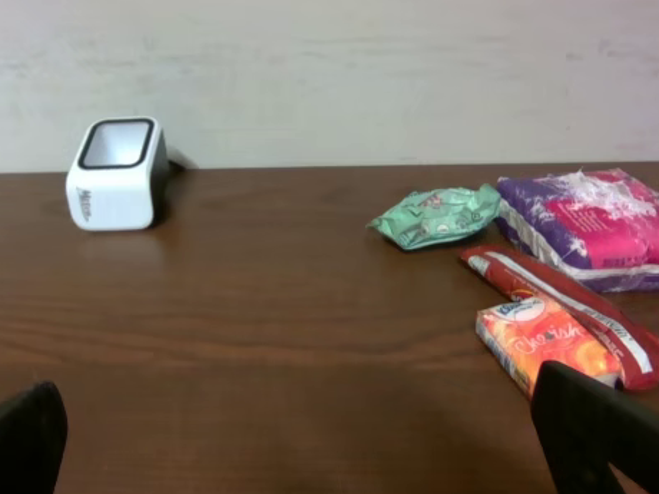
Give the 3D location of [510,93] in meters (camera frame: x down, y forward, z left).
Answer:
(-0.181, 0.567, -0.212)

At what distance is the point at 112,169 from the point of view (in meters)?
0.440

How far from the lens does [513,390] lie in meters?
0.310

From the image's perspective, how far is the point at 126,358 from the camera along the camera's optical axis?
32.6 centimetres

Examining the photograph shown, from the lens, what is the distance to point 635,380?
0.295 meters

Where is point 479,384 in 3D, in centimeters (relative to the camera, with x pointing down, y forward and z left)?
(9.0, 31.3, -9.7)

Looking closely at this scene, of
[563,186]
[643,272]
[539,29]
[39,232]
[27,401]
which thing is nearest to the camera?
[27,401]

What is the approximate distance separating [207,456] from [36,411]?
0.204 m

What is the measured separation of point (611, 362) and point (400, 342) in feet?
0.418

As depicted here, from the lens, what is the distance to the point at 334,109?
569 mm

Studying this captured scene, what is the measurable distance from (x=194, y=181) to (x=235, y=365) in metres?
0.328

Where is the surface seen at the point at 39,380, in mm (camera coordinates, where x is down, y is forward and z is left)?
(93, 305, 202)

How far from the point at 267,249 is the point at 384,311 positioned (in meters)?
0.135

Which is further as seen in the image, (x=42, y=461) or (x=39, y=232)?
(x=39, y=232)

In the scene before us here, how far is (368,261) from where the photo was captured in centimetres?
43.1

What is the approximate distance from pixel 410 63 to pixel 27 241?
0.464 meters

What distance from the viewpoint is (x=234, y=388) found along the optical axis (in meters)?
0.306

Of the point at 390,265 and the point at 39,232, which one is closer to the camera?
the point at 390,265

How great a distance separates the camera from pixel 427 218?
0.433m

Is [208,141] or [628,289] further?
[208,141]

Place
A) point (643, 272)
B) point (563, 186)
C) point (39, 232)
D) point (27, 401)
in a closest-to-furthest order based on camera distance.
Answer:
point (27, 401) < point (643, 272) < point (563, 186) < point (39, 232)

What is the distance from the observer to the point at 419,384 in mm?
312

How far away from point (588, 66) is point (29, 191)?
690 millimetres
